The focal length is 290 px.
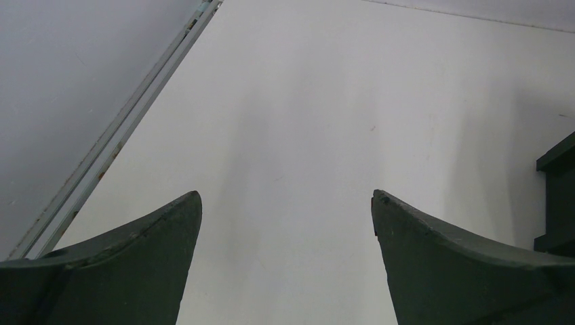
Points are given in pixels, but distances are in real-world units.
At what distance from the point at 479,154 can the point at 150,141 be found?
1.126 ft

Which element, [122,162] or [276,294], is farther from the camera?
[122,162]

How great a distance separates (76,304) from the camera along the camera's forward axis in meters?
0.060

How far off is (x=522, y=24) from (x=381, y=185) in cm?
36.2

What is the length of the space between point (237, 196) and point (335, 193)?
92 mm

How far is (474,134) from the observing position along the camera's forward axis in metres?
0.311

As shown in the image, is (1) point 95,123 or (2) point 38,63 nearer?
(2) point 38,63

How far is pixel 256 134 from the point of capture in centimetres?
31.3

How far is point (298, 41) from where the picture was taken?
396 millimetres

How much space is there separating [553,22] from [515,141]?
0.235 meters

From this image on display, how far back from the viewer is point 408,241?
106mm

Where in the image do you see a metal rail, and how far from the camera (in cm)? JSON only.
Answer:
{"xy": [116, 135], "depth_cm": 32.9}

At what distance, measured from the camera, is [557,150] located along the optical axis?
26.4cm

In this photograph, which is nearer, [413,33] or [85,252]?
[85,252]

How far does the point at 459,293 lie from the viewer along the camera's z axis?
0.075m

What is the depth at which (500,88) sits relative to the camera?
348 millimetres

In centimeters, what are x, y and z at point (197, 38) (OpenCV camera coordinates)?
(-12.7, -17.5, 40.5)

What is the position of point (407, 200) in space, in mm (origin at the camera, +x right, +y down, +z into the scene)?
(109, 34, 269)
